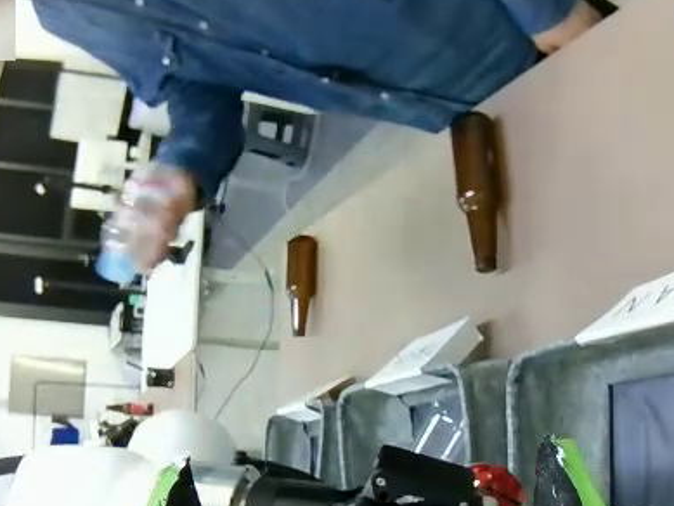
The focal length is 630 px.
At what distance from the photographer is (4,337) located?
5.35 m

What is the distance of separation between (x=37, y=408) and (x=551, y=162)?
18.566ft

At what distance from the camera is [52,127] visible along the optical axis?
5.43 m

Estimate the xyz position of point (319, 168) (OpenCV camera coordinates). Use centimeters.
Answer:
(-9.4, -45.7, 340.8)

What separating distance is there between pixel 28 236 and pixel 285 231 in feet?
10.79

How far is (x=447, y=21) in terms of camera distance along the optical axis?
0.74m

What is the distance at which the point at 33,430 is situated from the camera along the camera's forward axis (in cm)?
513.2

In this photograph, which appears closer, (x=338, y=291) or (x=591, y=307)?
(x=591, y=307)

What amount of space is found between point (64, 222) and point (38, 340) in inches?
46.27

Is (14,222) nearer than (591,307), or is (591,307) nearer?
(591,307)

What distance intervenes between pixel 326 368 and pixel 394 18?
24.46 inches

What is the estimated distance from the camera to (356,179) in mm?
2973

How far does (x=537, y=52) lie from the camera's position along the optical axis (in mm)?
815

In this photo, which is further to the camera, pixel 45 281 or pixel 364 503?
pixel 45 281

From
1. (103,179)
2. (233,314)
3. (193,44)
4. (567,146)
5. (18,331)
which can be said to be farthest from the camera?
(18,331)

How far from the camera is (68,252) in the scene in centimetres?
580.3

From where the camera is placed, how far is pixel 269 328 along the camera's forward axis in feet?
10.96

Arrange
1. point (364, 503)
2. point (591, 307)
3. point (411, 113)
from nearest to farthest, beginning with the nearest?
point (364, 503), point (591, 307), point (411, 113)

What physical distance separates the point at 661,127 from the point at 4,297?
19.831ft

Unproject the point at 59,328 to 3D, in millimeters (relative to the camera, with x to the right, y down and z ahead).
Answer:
(-2633, 670, 5576)

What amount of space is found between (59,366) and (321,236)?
507.7 cm

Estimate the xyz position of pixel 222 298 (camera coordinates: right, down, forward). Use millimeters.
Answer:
(-612, 240, 3337)

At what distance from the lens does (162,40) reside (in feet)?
2.52
